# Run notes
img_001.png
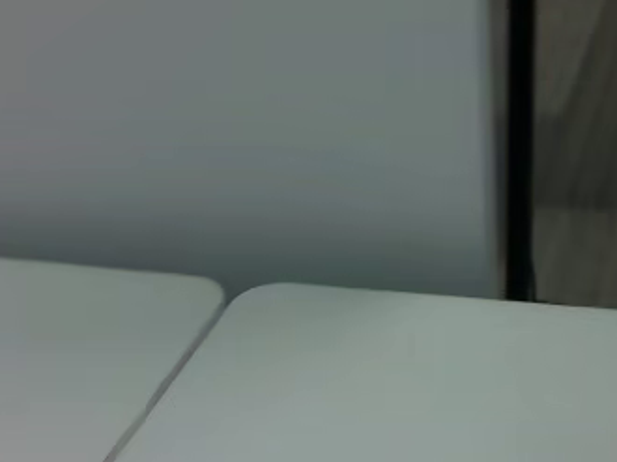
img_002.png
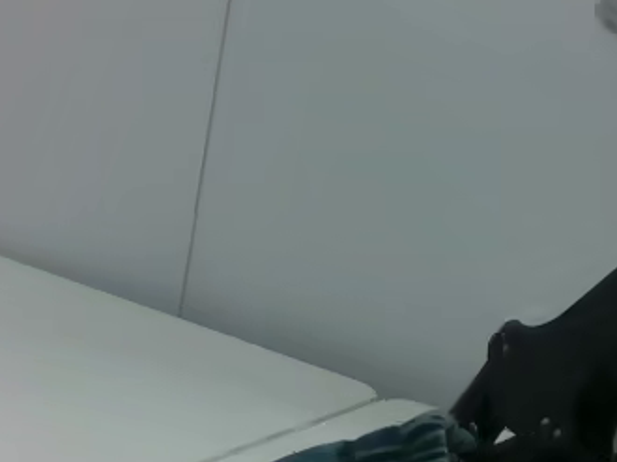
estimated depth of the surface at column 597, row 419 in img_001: 0.56 m
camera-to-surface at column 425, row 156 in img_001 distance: 0.67 m
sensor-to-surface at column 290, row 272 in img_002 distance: 0.99 m
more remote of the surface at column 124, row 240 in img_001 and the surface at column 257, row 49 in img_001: the surface at column 124, row 240 in img_001
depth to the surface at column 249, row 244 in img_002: 1.01 m
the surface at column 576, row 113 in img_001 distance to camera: 2.17 m
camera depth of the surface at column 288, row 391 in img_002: 0.86 m
